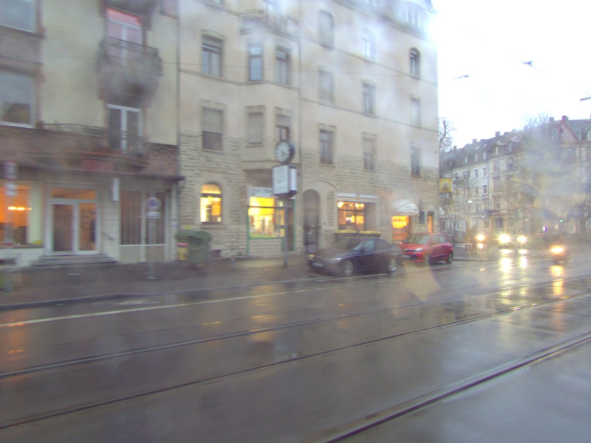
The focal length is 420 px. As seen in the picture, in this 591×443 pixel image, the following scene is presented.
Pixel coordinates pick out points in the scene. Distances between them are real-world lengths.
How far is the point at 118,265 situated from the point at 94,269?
1.14m

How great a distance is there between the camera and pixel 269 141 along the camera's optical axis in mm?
20832

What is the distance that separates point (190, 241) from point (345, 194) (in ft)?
41.9

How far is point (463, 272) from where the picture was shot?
15.1 metres

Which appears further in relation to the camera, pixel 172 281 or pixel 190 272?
pixel 190 272

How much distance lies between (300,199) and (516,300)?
1527cm

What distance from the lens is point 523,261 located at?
133 ft

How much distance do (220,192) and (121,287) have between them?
10.3 metres

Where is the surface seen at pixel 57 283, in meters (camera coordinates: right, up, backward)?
(-6.38, -1.60, -10.72)

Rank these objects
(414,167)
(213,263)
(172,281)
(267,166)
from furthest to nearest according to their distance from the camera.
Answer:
(414,167) → (267,166) → (213,263) → (172,281)

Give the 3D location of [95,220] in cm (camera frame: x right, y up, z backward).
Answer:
(-844, 2, -1700)

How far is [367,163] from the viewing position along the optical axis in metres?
28.0

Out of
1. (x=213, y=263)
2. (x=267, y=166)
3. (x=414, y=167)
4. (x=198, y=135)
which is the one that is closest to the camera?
(x=213, y=263)

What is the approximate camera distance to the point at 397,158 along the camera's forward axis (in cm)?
2963

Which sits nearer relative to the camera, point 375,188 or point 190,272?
point 190,272

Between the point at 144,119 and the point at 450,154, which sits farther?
the point at 450,154

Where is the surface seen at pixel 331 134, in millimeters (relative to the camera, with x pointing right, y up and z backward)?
(2109, 5037, -25376)

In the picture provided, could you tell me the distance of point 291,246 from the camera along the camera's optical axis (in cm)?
2292

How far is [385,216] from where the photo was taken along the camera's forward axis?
93.1 feet

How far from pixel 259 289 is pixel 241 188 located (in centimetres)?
502

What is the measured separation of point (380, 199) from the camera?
28173 millimetres

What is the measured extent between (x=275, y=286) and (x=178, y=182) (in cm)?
733

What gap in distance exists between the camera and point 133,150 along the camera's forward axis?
1739cm
